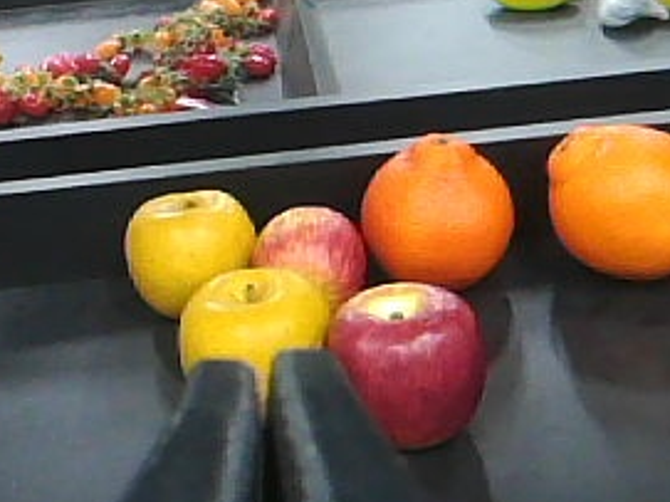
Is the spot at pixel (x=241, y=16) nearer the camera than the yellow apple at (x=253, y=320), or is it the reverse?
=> yellow apple at (x=253, y=320)
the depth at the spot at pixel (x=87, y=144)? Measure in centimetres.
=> 90.1
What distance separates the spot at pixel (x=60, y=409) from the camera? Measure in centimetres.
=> 68.9
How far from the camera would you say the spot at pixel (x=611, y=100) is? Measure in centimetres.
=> 91.8
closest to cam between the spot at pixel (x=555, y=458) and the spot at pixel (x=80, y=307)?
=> spot at pixel (x=555, y=458)
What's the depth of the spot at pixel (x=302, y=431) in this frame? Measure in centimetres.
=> 10.0
